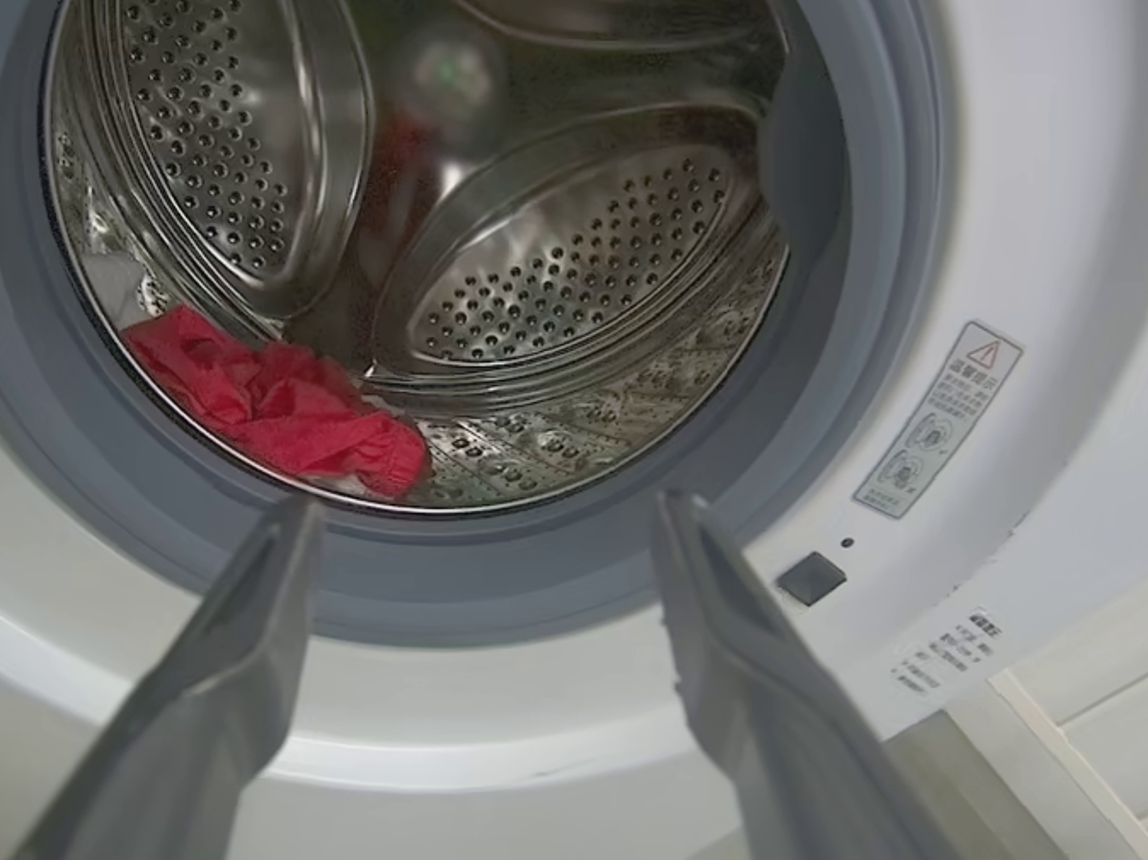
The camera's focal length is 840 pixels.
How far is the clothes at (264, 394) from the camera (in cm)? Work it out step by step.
Real span ≈ 17.4 cm
Endpoints: (137, 325), (421, 480)
Span in pixels = √((421 - 137)² + (480 - 325)²) = 324 px
Depth = focal length · real span / span in pixels = 840 · 17.4 / 324 = 45.1 cm
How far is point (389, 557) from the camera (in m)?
0.403
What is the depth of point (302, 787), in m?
0.412
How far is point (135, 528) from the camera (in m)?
0.346
